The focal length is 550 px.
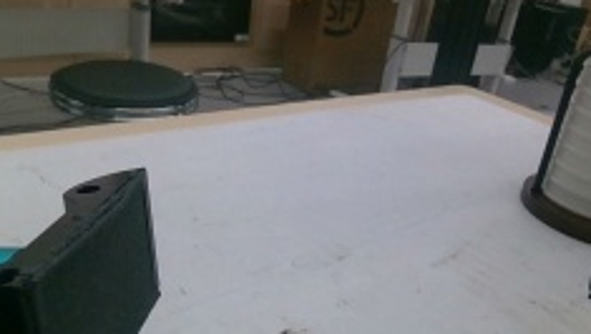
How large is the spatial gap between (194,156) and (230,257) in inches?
5.26

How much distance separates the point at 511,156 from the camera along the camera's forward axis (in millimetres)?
518

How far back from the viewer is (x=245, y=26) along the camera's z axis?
114.58 inches

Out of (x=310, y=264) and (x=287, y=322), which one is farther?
(x=310, y=264)

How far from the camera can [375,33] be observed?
8.995 feet

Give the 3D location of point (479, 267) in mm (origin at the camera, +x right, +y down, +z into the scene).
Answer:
(114, 62, 330)

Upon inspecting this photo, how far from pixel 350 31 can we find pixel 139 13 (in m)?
1.110

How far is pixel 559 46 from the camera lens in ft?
10.631

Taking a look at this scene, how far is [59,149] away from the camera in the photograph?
0.400 meters

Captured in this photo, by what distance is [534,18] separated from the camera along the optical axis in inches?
119.87

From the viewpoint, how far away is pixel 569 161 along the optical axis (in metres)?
0.392

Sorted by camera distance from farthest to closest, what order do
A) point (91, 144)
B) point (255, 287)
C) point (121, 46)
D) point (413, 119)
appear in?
1. point (121, 46)
2. point (413, 119)
3. point (91, 144)
4. point (255, 287)

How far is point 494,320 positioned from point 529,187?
18.0 cm

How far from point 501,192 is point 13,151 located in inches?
14.52

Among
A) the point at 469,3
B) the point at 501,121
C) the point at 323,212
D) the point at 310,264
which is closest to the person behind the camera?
the point at 310,264

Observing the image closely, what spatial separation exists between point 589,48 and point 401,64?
205.0cm

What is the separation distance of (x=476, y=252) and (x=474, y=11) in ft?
4.104

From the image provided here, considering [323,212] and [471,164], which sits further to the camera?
[471,164]

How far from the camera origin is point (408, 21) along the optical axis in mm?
2356

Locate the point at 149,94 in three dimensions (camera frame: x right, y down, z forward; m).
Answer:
(-0.310, -0.155, 1.193)

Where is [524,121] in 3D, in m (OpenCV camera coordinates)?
(0.272, -0.054, 0.638)

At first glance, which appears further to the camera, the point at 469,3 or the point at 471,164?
the point at 469,3

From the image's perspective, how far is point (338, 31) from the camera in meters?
2.668
